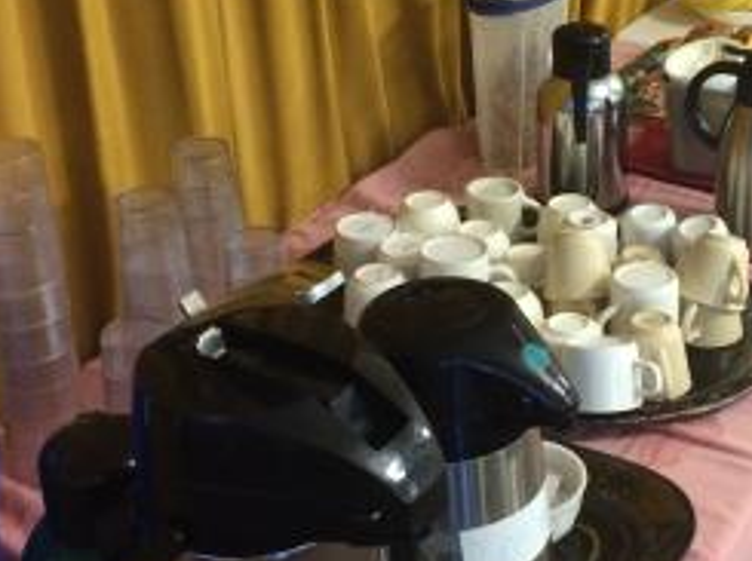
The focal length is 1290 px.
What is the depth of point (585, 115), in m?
1.183
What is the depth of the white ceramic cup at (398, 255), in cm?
100.4
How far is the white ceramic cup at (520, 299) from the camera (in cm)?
95.7
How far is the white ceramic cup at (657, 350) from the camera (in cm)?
93.3
